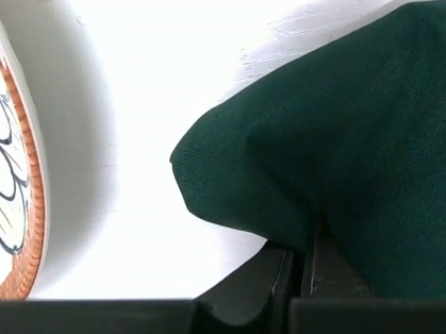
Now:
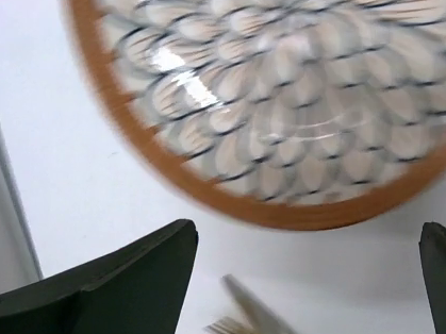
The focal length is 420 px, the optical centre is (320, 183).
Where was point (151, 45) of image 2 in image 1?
out of view
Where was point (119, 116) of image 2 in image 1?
out of view
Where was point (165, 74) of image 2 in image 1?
out of view
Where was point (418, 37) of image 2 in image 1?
out of view
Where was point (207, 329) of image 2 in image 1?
out of view
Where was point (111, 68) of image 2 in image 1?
out of view
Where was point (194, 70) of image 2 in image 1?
out of view
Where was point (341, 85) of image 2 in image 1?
out of view
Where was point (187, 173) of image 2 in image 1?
out of view
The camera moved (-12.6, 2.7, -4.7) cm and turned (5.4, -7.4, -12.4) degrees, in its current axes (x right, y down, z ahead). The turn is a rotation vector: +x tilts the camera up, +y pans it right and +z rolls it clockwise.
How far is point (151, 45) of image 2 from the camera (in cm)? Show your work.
In image 1: out of view, so can't triangulate
Estimated depth ≈ 21.7 cm
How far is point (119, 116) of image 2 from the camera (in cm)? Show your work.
In image 1: out of view, so can't triangulate
Estimated depth ≈ 21.5 cm
